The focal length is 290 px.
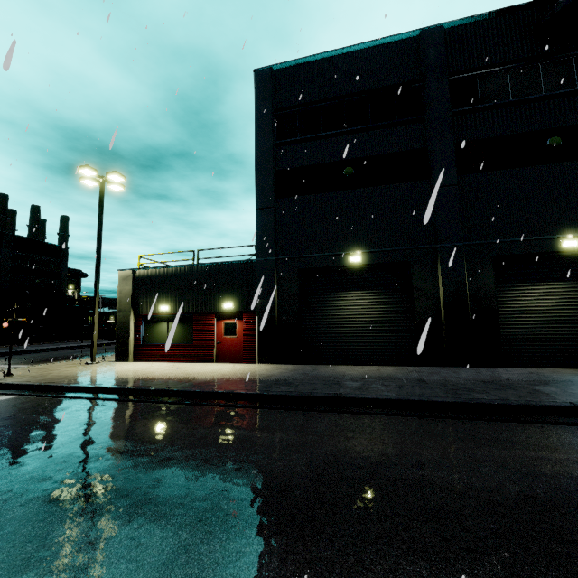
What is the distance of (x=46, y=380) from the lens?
1037 cm

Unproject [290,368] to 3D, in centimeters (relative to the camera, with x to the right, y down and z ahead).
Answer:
(6, 328, 1199)

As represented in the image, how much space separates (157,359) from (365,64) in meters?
17.8

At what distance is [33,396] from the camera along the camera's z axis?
9.11m

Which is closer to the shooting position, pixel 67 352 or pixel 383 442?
pixel 383 442

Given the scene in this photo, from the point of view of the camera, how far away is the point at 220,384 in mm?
9102

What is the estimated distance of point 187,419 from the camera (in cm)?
663

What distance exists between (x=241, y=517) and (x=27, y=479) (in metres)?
3.37

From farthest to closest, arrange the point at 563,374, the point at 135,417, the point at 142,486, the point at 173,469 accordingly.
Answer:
the point at 563,374
the point at 135,417
the point at 173,469
the point at 142,486

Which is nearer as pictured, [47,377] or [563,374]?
[563,374]

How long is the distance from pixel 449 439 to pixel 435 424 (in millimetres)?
792

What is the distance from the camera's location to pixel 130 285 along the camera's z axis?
15.5 m

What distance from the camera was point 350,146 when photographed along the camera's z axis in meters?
13.5

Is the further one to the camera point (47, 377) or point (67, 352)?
point (67, 352)

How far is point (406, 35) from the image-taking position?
1331cm

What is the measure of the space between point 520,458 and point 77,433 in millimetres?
8075

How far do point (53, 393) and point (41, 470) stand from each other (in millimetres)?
6080

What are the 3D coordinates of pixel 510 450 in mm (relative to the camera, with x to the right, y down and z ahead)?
(3641, 2647, 4746)

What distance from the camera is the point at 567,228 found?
437 inches

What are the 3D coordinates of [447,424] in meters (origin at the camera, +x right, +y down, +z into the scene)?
(3.28, 2.80, 5.98)

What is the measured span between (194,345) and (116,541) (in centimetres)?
1191

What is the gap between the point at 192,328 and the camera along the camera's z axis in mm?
14727

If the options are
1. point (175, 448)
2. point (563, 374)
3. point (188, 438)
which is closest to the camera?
point (175, 448)
